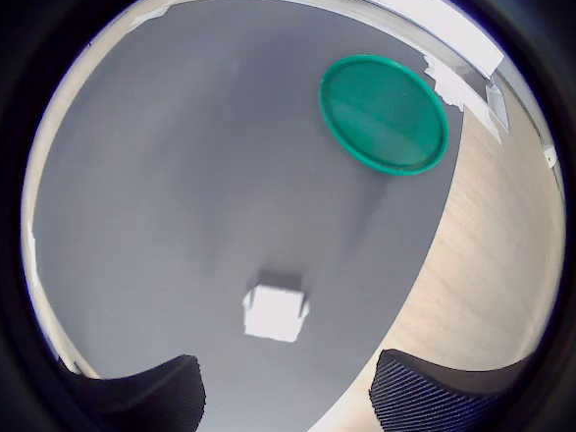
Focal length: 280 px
**Question:** What's the length of the vector from the spot at [335, 311] to the spot at [103, 312]?
A: 0.015 m B: 0.033 m C: 0.156 m D: 0.071 m
**Answer:** C: 0.156 m

**Question:** the depth at the spot at [103, 312]?
A: 0.265 m B: 0.129 m
**Answer:** B: 0.129 m

**Question:** Distance of the spot at [146, 231] from the lens?
A: 0.075 m B: 0.137 m C: 0.248 m
**Answer:** B: 0.137 m

**Question:** What's the range from the camera to the spot at [335, 311]?
A: 0.133 m B: 0.275 m
**Answer:** A: 0.133 m

